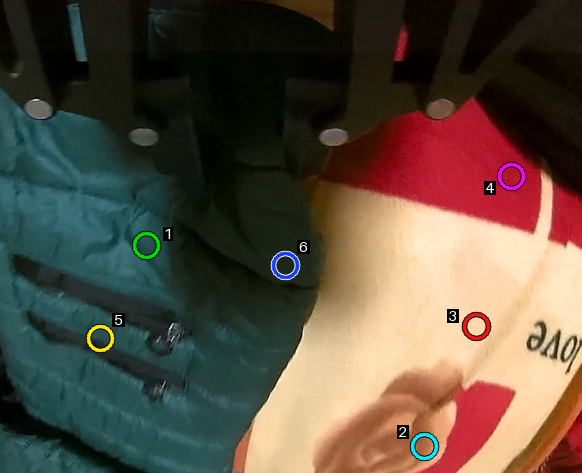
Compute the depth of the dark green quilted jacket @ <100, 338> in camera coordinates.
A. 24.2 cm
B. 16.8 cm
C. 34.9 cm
B
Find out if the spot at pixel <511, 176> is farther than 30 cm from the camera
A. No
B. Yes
A
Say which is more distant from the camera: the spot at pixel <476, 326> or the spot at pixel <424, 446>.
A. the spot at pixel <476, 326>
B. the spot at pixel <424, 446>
B
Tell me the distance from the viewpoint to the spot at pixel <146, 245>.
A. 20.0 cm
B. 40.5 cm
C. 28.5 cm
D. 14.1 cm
D
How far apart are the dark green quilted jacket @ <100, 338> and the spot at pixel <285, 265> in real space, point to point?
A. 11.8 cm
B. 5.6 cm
A
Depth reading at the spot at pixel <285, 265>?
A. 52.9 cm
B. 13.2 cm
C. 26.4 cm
B
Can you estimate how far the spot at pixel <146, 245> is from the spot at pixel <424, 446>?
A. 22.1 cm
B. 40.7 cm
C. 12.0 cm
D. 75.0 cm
A
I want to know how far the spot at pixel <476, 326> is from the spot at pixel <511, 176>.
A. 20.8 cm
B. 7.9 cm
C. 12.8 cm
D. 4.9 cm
B
